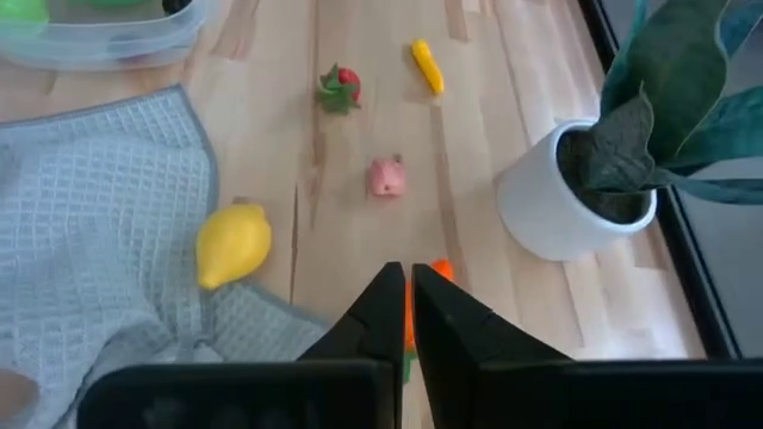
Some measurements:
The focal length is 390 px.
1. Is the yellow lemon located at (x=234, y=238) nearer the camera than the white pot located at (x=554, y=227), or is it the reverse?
the yellow lemon
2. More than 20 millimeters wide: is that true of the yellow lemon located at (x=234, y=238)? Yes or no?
yes
